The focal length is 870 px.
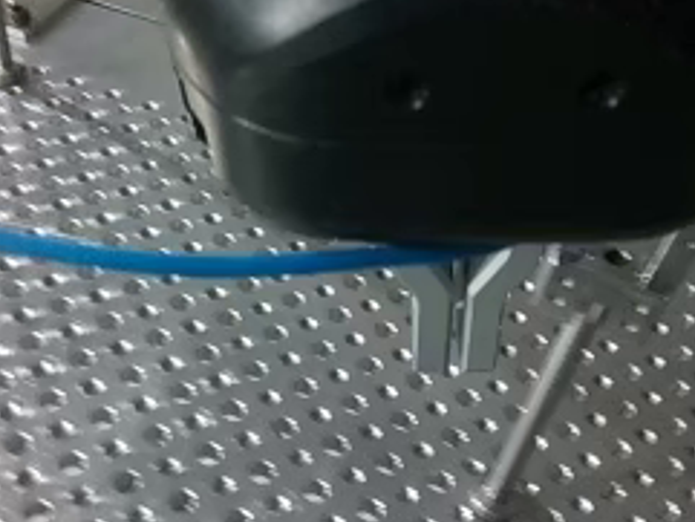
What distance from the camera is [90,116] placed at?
432mm

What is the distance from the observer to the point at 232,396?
321 mm

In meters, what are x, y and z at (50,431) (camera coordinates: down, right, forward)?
(0.059, -0.103, 0.307)

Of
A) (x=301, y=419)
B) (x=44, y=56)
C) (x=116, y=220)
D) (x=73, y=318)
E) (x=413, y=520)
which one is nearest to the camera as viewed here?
(x=413, y=520)

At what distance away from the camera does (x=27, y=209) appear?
383mm

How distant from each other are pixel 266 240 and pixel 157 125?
9.6 cm

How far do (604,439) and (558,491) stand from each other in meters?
0.033

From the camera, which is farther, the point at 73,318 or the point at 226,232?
the point at 226,232

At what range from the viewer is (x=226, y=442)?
307mm

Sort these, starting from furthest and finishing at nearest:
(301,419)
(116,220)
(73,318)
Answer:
(116,220) → (73,318) → (301,419)

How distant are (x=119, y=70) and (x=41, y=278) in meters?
0.147

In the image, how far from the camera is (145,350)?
1.090 feet

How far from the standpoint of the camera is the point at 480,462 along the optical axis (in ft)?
1.023

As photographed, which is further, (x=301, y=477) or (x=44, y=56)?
(x=44, y=56)

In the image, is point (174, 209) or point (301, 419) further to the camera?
point (174, 209)

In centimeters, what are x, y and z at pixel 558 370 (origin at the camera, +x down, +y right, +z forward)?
(3.1, 6.0, 24.6)

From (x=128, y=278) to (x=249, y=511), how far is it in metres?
0.117

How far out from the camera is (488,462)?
12.27 inches

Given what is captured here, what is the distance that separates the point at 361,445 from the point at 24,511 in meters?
0.113

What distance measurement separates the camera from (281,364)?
33.5 centimetres

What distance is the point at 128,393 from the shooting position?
319 mm

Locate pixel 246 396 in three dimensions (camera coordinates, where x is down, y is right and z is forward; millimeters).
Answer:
(50, -37, 321)

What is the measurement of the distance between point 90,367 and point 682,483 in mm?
222
